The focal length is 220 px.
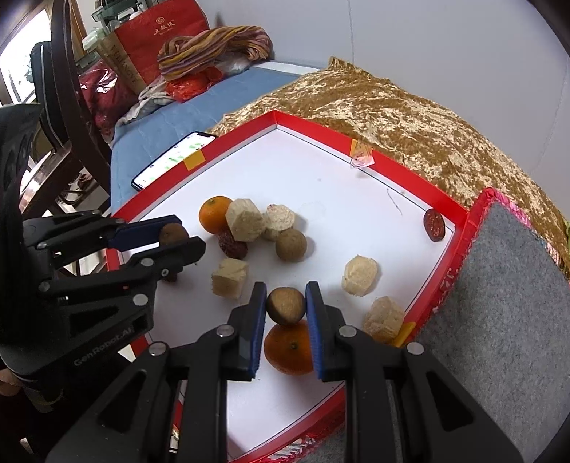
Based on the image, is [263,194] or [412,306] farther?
[263,194]

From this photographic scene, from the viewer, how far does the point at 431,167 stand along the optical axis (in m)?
0.18

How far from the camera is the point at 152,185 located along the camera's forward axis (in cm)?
19.7

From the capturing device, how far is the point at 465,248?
12.8cm

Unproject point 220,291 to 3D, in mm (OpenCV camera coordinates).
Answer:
(-39, 37, 130)

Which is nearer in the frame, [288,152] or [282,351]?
[282,351]

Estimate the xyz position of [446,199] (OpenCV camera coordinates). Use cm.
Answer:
(12.5, -2.5, 14.1)

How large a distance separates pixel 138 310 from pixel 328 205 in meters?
0.15

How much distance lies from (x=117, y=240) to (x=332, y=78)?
378mm

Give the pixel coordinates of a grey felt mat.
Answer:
(505, 303)

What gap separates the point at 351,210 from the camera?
171mm

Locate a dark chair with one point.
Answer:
[68, 103]

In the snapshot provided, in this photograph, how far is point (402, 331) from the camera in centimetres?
9.6

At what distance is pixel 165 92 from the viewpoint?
1.343ft

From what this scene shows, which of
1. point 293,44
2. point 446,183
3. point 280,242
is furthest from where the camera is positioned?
point 293,44

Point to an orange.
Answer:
[289, 348]

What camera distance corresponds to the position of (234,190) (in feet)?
0.66

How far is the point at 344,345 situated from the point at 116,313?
89 millimetres

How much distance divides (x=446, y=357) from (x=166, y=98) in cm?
63.9

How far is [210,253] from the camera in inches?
6.47
